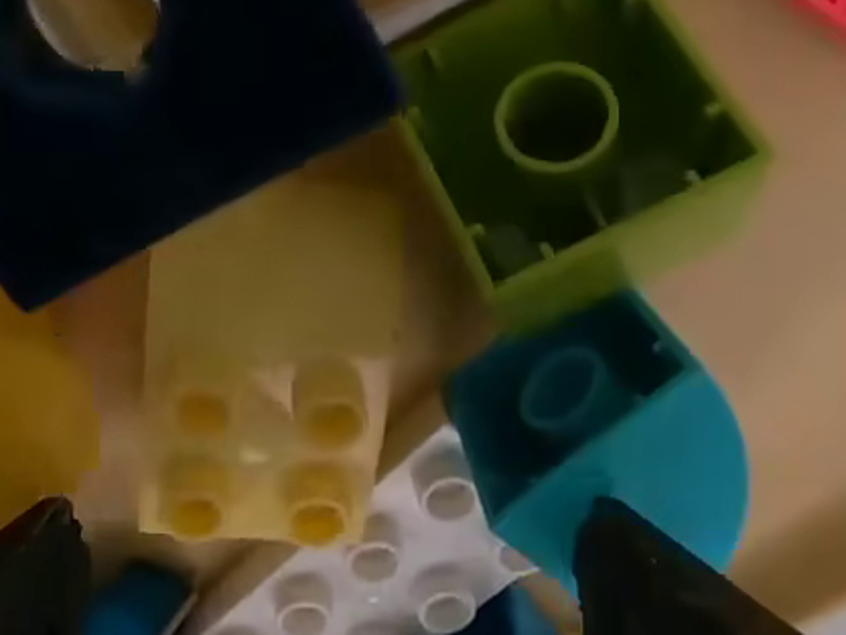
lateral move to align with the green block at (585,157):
right 2.8 cm
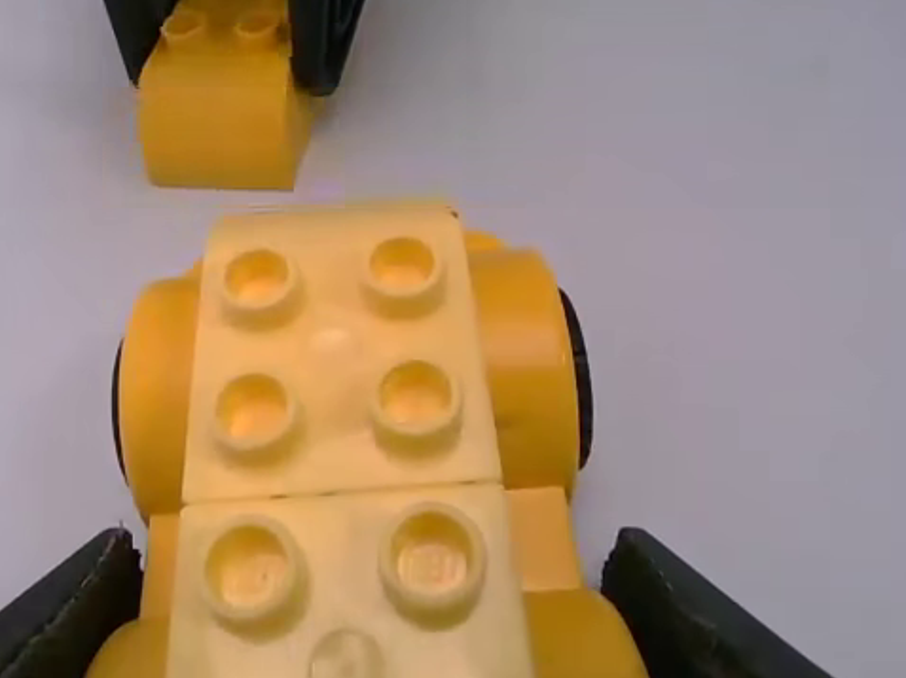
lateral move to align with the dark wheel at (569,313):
right 2.6 cm
